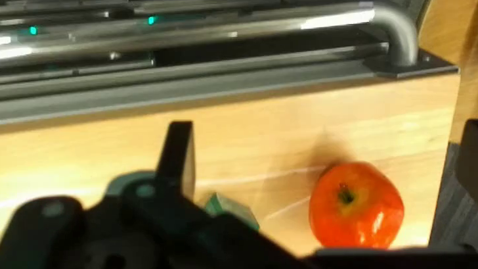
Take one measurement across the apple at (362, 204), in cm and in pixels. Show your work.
Real span ~ 7.5 cm
Edge pixels: (308, 203), (404, 205)
Span in pixels = sqrt((404 - 308)**2 + (205 - 203)**2) = 96 px
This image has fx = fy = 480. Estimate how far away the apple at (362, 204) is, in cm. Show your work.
Distance from the camera = focal length * real span / span in pixels = 480 * 7.5 / 96 = 37.5 cm
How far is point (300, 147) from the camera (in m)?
0.405
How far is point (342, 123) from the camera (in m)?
0.406
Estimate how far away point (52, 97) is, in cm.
35.9
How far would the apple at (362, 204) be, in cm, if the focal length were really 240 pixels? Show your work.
Distance from the camera = focal length * real span / span in pixels = 240 * 7.5 / 96 = 18.8 cm
